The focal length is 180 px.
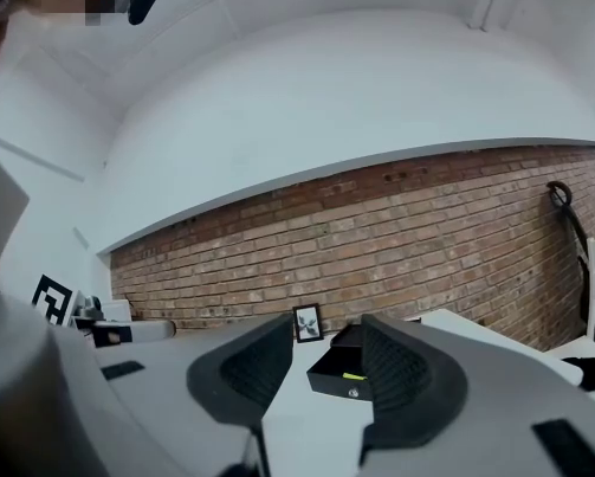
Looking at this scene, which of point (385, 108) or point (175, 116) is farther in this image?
point (175, 116)

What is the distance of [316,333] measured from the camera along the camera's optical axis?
2.221 feet

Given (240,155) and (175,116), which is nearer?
(240,155)

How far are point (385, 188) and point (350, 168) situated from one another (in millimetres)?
182

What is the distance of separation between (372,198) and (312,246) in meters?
0.342

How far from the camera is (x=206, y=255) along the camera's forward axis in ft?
3.076

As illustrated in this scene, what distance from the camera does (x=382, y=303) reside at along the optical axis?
0.654 metres

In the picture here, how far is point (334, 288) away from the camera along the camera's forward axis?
0.723 m

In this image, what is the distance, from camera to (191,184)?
2.825 ft

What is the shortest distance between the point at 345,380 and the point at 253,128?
3.363 ft

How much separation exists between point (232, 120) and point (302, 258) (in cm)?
83.1

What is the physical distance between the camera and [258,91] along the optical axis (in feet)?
2.791

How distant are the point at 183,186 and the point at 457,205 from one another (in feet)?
4.469

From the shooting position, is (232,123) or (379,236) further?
(232,123)

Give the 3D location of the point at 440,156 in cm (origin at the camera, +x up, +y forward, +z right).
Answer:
(40.3, 65.0, 69.0)

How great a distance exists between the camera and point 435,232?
0.624 meters

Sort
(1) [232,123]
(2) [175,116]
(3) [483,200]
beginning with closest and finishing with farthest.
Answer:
(3) [483,200] → (1) [232,123] → (2) [175,116]

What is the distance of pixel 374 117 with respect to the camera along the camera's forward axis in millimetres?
636

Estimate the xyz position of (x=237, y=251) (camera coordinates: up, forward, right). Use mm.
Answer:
(-65, 884, -301)

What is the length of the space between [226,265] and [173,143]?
0.874 meters

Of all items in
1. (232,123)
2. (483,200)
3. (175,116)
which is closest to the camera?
(483,200)

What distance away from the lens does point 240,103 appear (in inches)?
34.23

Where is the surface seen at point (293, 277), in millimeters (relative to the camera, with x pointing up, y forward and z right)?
(-172, 781, -17)
